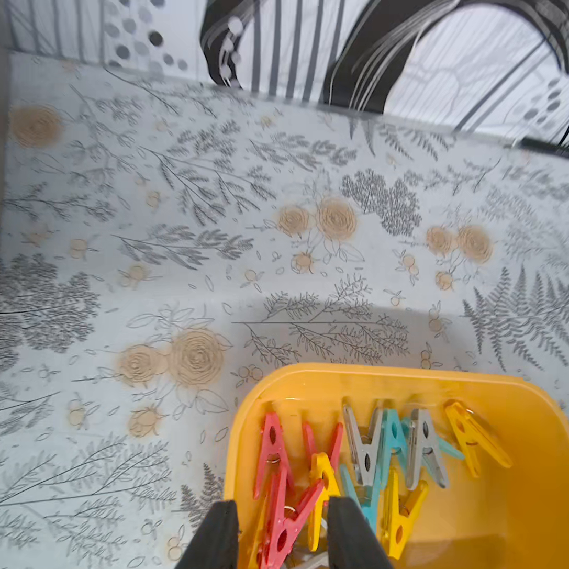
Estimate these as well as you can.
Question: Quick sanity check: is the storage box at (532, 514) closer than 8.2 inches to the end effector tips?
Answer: Nope.

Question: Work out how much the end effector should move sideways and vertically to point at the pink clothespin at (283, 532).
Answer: Right: 0.2 inches, down: 5.4 inches.

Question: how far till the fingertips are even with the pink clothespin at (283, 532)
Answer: 3.3 inches.

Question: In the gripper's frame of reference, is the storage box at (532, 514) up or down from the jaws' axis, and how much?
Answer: Down: 6.5 inches.

